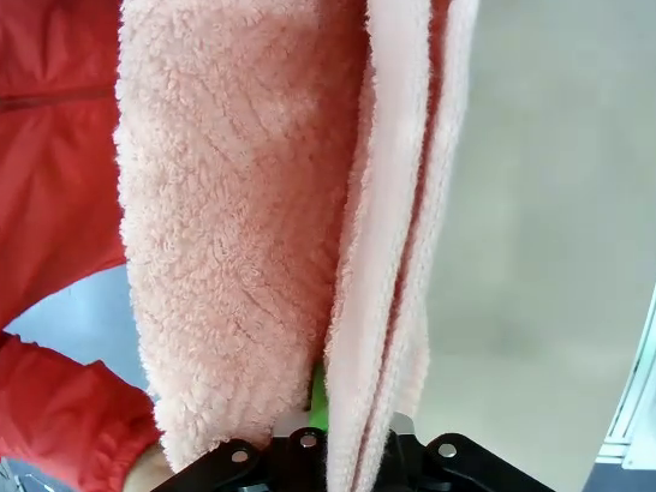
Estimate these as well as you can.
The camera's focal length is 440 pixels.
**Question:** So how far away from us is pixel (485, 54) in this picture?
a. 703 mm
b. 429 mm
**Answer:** b. 429 mm

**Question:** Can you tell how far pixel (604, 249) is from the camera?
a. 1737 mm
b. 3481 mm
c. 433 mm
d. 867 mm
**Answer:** c. 433 mm

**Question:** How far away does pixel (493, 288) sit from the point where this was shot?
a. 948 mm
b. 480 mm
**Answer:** b. 480 mm

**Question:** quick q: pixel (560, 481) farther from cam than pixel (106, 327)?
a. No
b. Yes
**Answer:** a. No

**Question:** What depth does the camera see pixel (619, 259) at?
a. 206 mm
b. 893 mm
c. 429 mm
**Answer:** c. 429 mm

